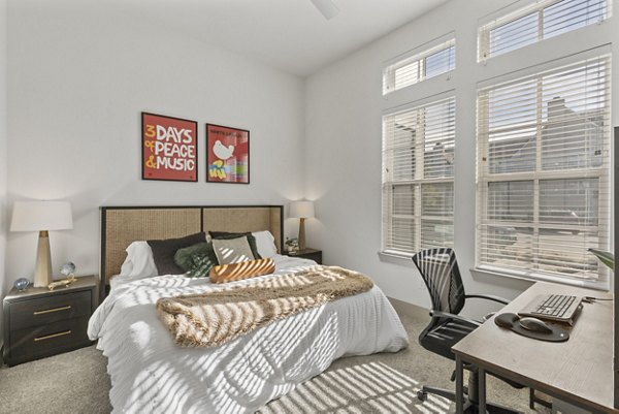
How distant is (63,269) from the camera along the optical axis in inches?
104

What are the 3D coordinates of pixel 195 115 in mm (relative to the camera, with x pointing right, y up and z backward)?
(-1347, 1085, -3543)

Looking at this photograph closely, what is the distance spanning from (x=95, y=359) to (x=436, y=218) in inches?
130

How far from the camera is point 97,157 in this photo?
2979 millimetres

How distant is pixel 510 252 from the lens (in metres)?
2.54

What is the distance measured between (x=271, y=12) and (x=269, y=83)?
1.22 m

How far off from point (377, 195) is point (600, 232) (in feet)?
6.43

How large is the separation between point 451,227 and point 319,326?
5.52 ft

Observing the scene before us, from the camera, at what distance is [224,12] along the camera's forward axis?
3.05 m

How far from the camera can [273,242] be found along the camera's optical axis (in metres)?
3.93

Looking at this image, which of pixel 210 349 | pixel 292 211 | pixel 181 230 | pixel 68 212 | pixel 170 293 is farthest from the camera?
pixel 292 211

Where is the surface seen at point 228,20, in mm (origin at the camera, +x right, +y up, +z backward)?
(-856, 1974, -3170)

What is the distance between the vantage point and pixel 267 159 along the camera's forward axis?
4.20m

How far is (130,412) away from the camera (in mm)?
1403

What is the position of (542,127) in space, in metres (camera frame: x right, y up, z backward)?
(1.82, 0.62, -2.34)

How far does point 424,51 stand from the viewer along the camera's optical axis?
123 inches

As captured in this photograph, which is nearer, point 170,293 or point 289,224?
point 170,293

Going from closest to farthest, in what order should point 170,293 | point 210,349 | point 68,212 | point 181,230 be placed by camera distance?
point 210,349 < point 170,293 < point 68,212 < point 181,230

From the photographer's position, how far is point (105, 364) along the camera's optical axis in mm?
2348

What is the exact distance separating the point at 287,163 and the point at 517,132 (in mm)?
2811

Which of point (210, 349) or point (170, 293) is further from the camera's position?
point (170, 293)

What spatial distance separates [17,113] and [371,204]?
3542 millimetres

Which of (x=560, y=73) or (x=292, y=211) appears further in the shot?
(x=292, y=211)
